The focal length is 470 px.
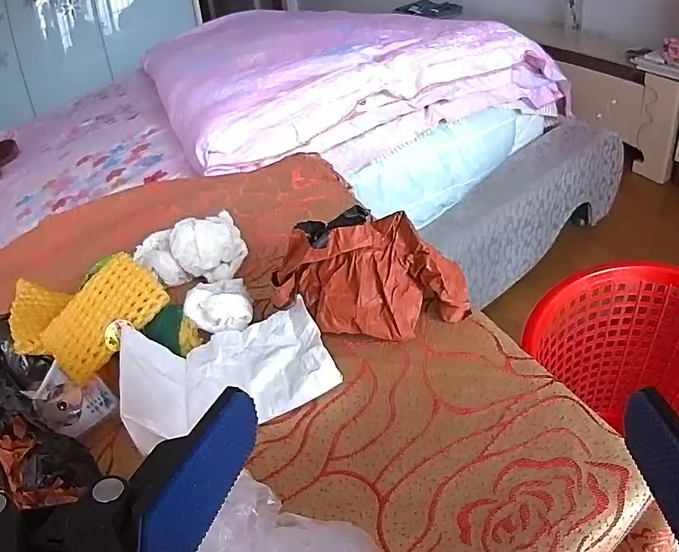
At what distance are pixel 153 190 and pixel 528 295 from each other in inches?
34.55

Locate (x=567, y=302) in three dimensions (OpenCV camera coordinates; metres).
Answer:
(0.173, 0.021, 0.328)

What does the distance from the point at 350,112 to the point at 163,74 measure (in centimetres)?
75.3

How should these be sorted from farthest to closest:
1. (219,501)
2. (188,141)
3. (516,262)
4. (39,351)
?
(516,262) > (188,141) > (39,351) > (219,501)

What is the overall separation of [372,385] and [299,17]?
1599 millimetres

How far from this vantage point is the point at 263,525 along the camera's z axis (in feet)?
0.437

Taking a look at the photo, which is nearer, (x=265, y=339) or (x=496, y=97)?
(x=265, y=339)

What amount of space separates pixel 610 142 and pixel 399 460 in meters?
1.156

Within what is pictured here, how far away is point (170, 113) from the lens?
960 millimetres

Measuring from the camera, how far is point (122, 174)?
0.922 meters

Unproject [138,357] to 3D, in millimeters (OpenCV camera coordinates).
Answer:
(-107, 42, 229)

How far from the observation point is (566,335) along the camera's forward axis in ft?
1.114

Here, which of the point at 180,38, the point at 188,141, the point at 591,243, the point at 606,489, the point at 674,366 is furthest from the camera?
the point at 180,38

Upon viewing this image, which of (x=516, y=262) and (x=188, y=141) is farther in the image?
(x=516, y=262)

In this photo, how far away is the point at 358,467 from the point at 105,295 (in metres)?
0.168

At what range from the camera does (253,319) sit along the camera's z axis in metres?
0.292

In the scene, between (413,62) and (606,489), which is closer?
(606,489)

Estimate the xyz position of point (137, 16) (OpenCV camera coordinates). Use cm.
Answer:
(-162.9, -189.0, 292.4)

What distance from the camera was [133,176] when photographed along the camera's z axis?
89.7 centimetres

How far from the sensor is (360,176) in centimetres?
82.7

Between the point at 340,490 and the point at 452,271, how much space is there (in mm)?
130

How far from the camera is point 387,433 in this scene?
21.4 cm

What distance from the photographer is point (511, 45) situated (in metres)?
0.913
